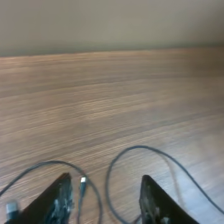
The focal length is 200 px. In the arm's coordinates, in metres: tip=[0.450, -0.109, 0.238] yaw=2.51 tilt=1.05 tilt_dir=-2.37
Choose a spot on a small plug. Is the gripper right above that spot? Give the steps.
Small plug: pixel (82, 182)
Where the gripper would land: (59, 221)
Error right in the picture ≈ 0.030 m
Error up in the picture ≈ 0.059 m
Picture right, in the arm's axes = (cos(yaw), sin(yaw)) = (cos(2.51), sin(2.51)) = (-0.807, 0.590)
Picture up, in the arm's axes = (-sin(yaw), cos(yaw)) = (-0.590, -0.807)
Move = error right × picture right + error up × picture up = 0.030 × (-0.807, 0.590) + 0.059 × (-0.590, -0.807) = (-0.059, -0.030) m
Target = tip + move = (0.450, -0.109) + (-0.059, -0.030) = (0.391, -0.139) m
Length of the move = √((-0.059)² + (-0.030)²) = 0.066 m
Lined up (within 0.02 m)? 0.066 ≥ 0.02, so no
